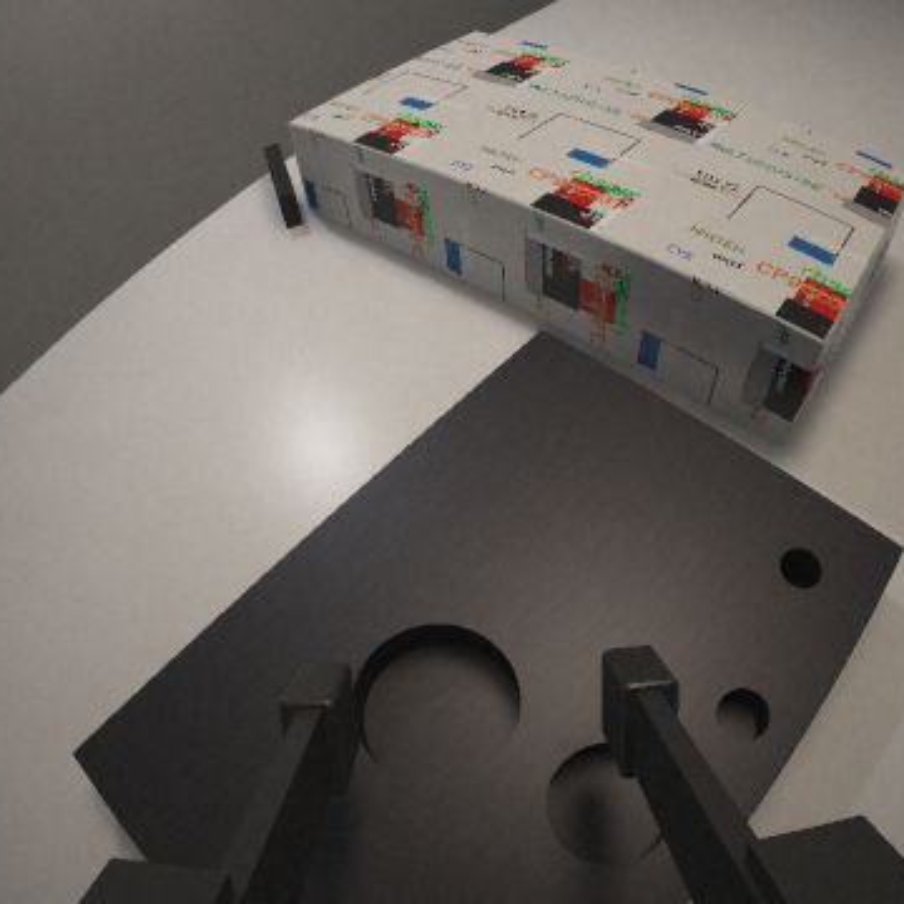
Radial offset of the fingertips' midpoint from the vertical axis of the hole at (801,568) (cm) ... 9.3
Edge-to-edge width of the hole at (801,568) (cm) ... 1.2
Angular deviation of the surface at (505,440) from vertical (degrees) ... 90
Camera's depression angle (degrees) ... 53
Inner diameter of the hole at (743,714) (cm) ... 1.4
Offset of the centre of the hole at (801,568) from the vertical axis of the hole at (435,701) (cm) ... 10.1
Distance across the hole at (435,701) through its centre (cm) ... 4.1
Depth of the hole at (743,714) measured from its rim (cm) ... 1.1
